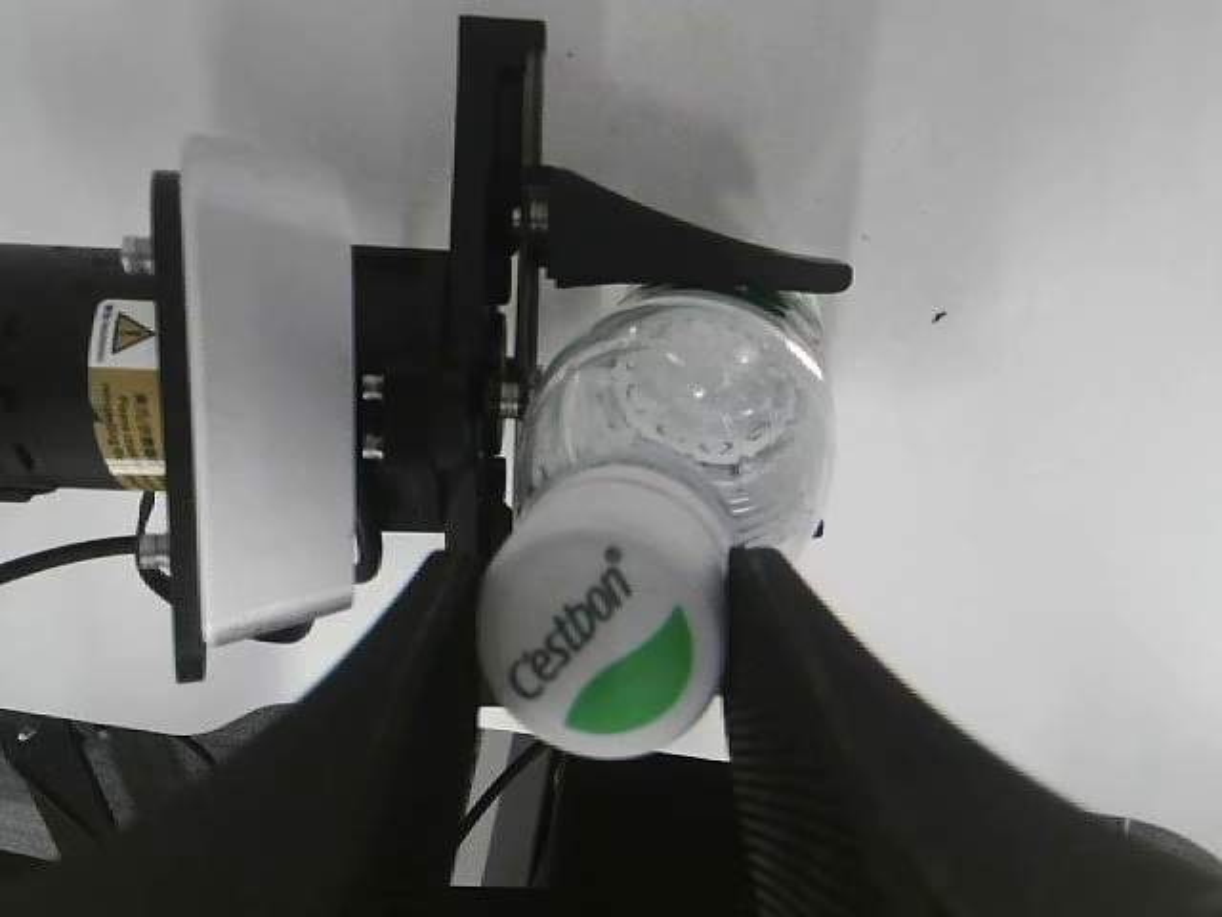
(1) Give the position of the bottle in the camera frame (x right, y down, z forward), in inches.
Solution: (0.4, 0.1, 6.3)
